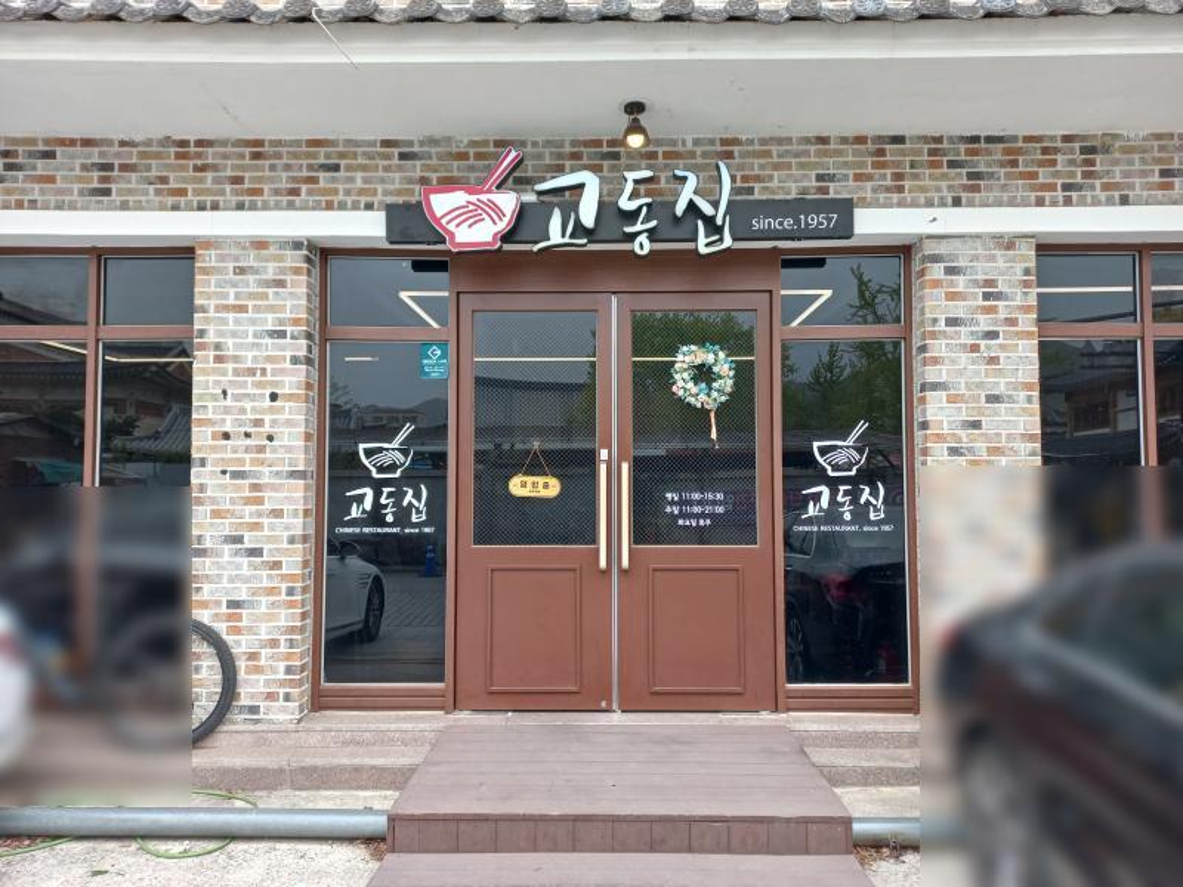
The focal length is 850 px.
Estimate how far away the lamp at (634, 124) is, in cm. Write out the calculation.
Opposite edges: (632, 100), (637, 149)
Real span ≈ 24.3 cm
Apparent span = sqrt((637 - 632)^2 + (149 - 100)^2) = 49 px
Depth = focal length * real span / apparent span = 850 * 24.3 / 49 = 421.5 cm
